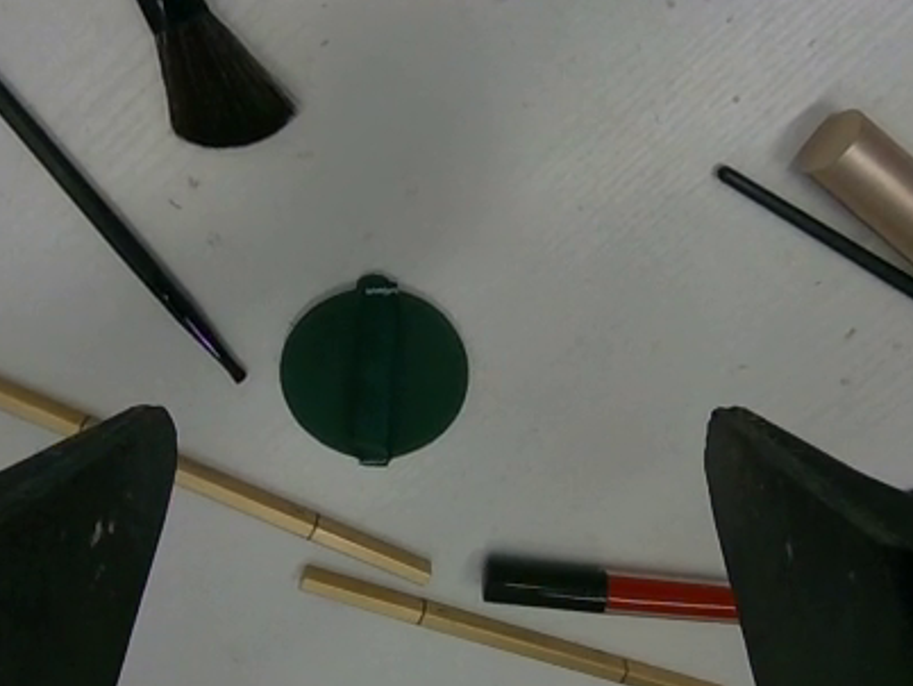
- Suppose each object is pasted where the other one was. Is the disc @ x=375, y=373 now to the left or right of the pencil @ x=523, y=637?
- right
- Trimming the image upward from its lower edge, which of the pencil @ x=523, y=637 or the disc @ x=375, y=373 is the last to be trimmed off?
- the disc
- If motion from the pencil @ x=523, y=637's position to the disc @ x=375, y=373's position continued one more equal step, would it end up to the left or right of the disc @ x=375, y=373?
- left
